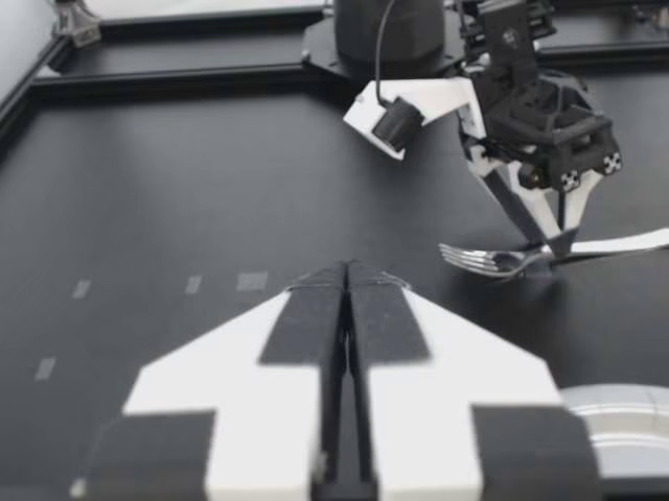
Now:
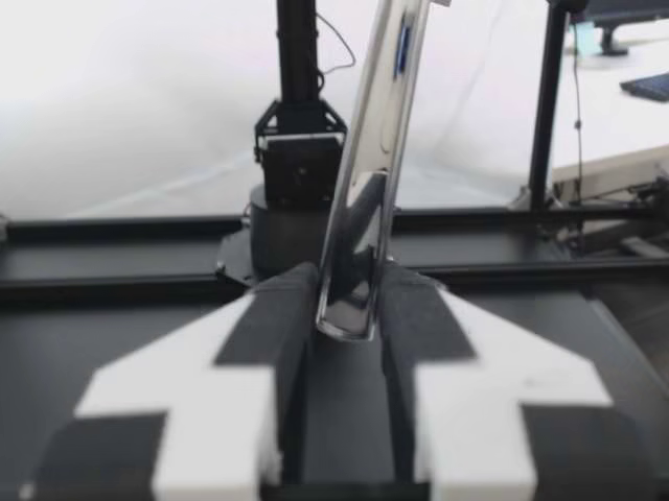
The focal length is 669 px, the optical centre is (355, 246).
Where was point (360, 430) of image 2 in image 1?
[445, 199]
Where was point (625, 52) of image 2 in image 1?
out of view
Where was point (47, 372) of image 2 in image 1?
[154, 153]
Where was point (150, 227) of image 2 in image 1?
[233, 20]
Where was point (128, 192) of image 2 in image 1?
out of view
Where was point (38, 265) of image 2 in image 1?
[132, 60]
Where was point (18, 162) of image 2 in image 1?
out of view
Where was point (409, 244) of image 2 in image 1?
hidden
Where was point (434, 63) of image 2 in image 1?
out of view
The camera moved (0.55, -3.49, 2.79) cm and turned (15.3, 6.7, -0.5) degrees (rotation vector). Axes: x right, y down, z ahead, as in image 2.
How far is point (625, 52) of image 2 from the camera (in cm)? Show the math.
Match in image 1: out of view, so can't triangulate
Depth by eye ≈ 181.0 cm
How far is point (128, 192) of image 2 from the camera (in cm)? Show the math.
Match in image 1: out of view, so can't triangulate
Depth by eye ≈ 97.3 cm
